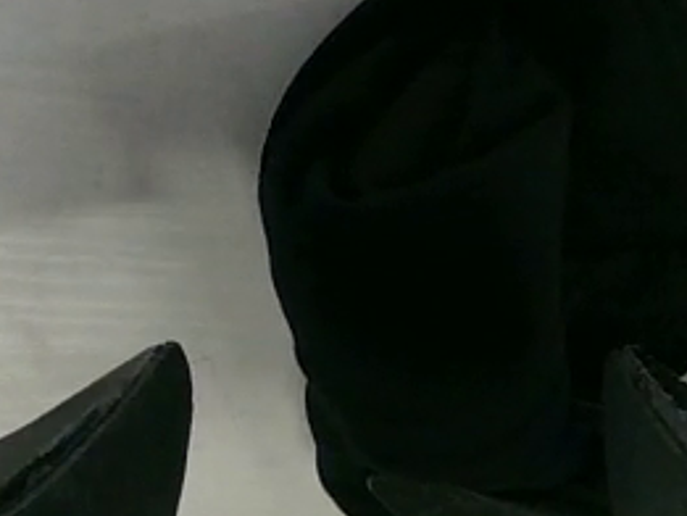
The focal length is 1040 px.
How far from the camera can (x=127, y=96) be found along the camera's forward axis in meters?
0.168

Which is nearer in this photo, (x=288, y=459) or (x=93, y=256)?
(x=93, y=256)

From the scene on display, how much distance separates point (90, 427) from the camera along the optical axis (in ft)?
0.368

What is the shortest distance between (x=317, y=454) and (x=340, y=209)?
7.8cm

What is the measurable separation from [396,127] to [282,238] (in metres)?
0.026

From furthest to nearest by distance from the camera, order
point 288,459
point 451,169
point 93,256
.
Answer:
point 288,459, point 93,256, point 451,169

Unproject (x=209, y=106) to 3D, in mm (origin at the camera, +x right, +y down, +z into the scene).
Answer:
(-22, -25, 173)

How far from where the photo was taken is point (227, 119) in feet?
0.573

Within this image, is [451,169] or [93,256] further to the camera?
[93,256]

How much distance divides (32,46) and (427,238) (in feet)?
0.216

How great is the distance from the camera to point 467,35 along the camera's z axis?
168mm

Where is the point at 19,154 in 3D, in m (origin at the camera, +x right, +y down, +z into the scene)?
(-0.051, -0.017, 0.169)

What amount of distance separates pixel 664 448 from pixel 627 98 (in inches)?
3.33

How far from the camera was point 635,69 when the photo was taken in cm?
17.1

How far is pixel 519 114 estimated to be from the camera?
16.6 centimetres

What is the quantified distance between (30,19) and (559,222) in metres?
0.088

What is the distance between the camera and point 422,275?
160 mm

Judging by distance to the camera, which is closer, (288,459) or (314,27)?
(314,27)

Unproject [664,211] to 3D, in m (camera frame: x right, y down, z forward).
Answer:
(0.060, -0.009, 0.190)

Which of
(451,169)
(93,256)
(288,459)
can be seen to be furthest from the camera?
(288,459)

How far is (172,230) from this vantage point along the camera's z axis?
0.606 feet

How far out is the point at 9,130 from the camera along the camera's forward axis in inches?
6.53
